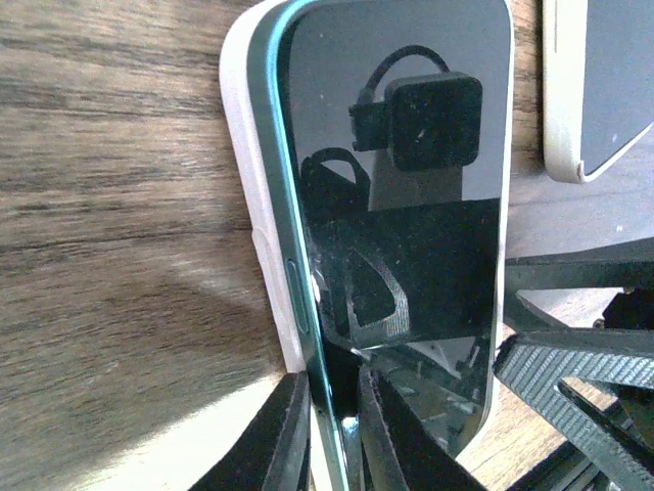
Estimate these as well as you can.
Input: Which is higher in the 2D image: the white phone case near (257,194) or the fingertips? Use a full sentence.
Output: In the 2D image, the white phone case near (257,194) appears higher than the fingertips.
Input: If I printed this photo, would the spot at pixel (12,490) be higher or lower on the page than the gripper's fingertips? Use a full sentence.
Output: The spot at pixel (12,490) is lower in the photo.
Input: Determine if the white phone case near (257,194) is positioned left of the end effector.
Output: Yes.
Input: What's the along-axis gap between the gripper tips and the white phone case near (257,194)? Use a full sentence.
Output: The gripper's remaining advance to be level with the white phone case near (257,194) is 0.5 centimeters.
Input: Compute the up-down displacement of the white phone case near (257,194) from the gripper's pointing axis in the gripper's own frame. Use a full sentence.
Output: The vertical component of the white phone case near (257,194)'s offset from the gripper axis, in the wrist image, is 4.8 centimeters up.
